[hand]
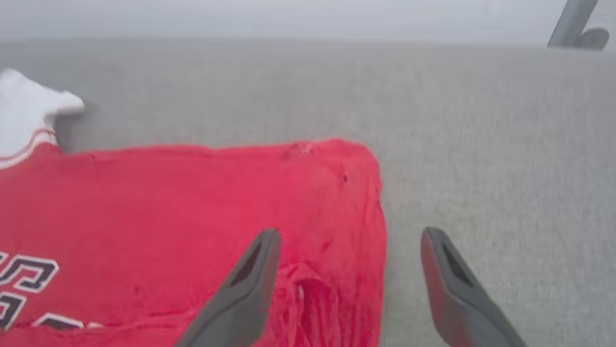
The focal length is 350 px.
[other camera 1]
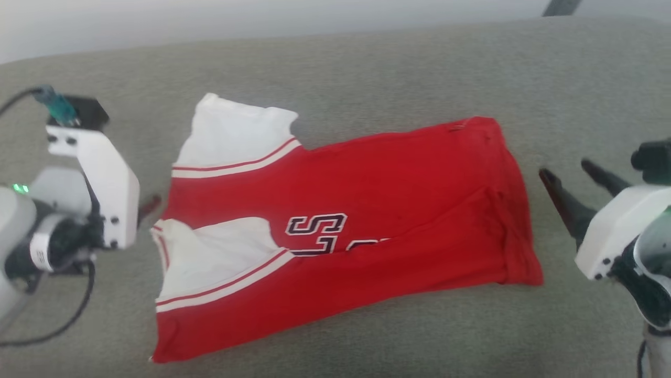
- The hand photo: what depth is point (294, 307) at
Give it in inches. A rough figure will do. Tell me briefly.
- 8 inches, roughly.
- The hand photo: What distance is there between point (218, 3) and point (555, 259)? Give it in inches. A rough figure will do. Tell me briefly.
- Best guess: 21 inches.
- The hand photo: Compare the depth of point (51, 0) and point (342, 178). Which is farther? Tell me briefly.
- I think point (51, 0).
